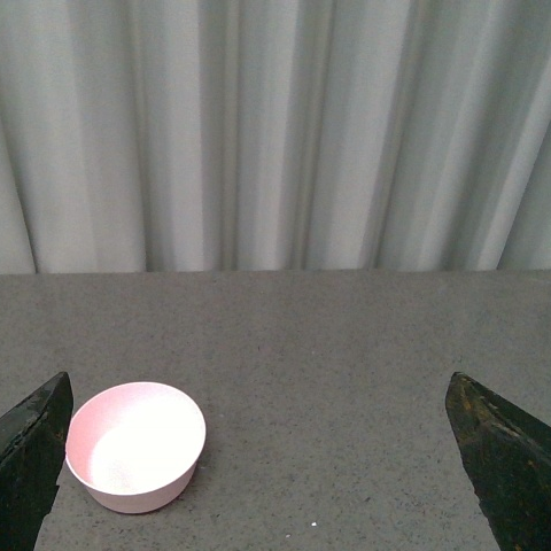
<question>How far do the fingertips need to slide left or right to match up with the bowl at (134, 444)? A rough figure will do.</question>
<answer>left: 8 cm</answer>
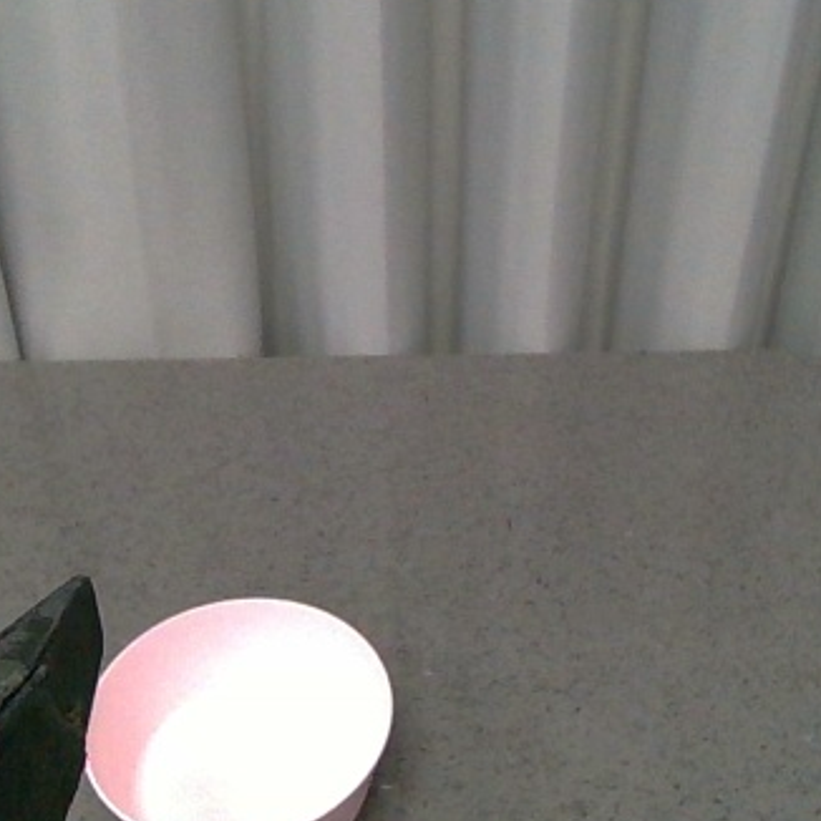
<question>How far do the fingertips need to slide left or right to match up with the bowl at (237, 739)? A rough figure will do.</question>
<answer>left: 8 cm</answer>
